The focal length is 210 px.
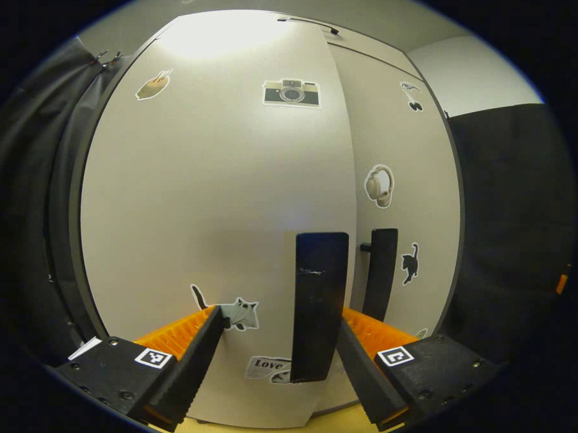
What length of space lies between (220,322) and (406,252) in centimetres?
18.9

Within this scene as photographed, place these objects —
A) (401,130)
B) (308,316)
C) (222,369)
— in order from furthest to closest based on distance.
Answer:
(401,130), (222,369), (308,316)

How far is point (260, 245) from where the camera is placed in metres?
0.133

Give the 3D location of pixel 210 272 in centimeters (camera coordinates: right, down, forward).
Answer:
(-5.3, 4.3, 12.8)

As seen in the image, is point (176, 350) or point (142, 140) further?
point (142, 140)

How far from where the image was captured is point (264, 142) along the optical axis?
137mm

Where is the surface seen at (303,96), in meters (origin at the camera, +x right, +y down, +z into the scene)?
(0.014, -0.114, 0.143)

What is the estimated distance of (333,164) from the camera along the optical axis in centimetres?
14.2

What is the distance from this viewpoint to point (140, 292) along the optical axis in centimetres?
12.0

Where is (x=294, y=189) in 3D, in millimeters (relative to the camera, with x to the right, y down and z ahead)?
(4, -21, 137)

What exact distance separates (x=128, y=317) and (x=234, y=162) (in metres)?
0.177

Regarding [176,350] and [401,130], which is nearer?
[176,350]

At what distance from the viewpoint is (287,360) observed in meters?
0.130

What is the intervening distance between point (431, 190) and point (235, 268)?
0.741 ft

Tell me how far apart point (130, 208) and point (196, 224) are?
0.199 ft

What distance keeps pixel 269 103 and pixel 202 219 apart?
0.375 ft

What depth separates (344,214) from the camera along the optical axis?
141 mm

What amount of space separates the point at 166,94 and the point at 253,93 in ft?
0.272

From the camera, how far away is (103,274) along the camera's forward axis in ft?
0.379

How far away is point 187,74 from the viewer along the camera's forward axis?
0.438 feet

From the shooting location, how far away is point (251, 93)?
0.455 ft

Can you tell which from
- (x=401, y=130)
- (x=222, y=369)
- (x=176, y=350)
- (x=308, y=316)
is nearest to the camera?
(x=176, y=350)

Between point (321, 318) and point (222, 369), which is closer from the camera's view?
point (321, 318)
